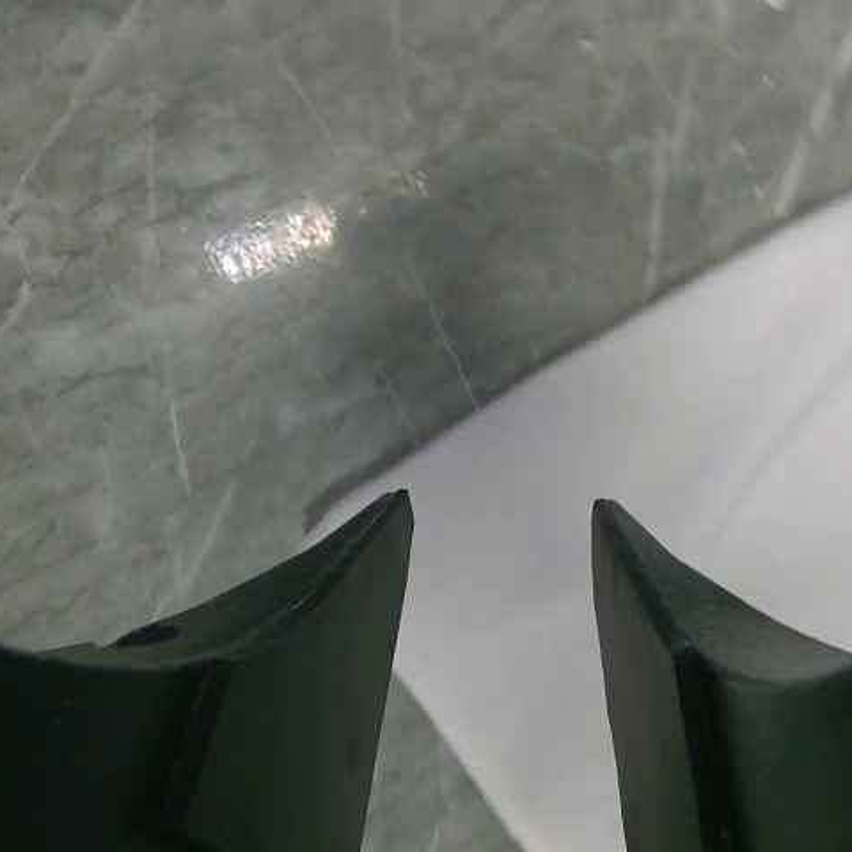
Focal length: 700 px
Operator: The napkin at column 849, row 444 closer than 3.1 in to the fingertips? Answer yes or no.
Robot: No.
